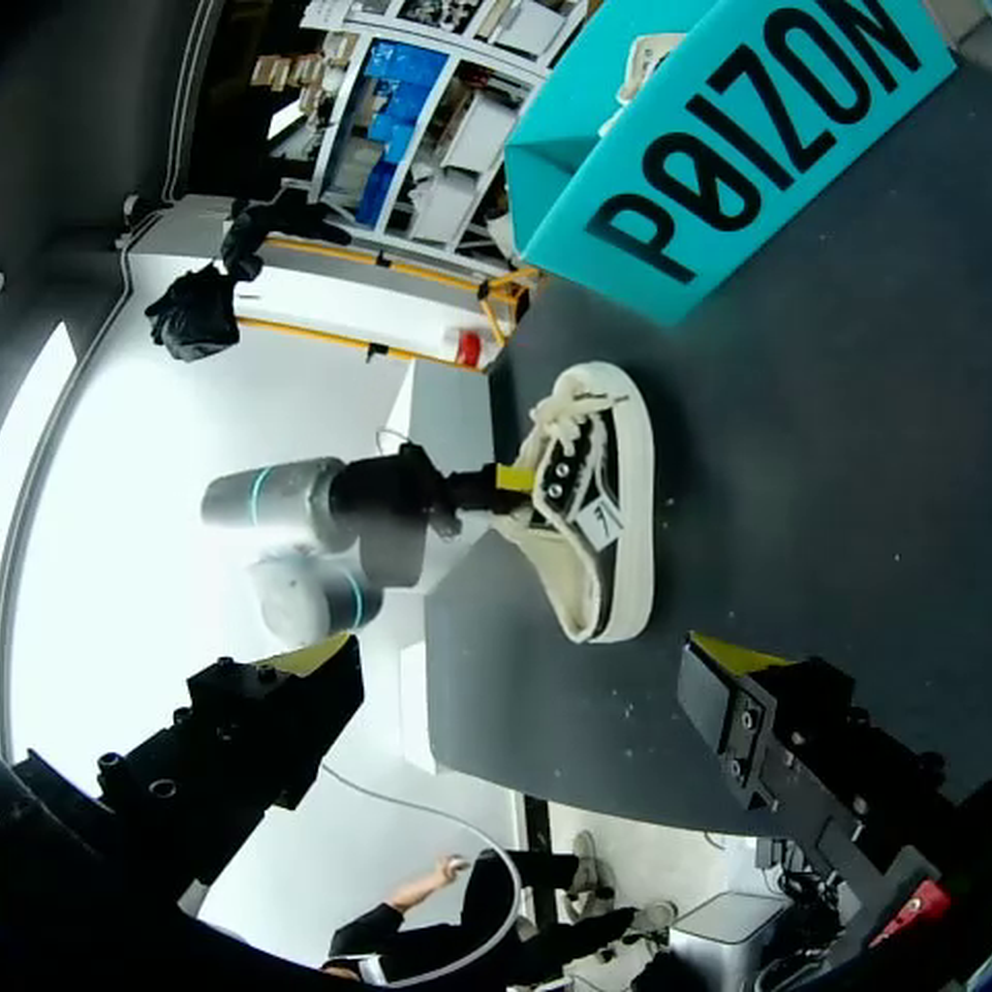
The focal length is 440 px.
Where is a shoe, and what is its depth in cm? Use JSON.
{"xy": [583, 532], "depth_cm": 32.7}
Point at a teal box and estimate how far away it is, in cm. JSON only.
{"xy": [614, 228], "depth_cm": 26.4}
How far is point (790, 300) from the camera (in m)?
0.245
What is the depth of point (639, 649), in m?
0.338
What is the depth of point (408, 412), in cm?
65.5
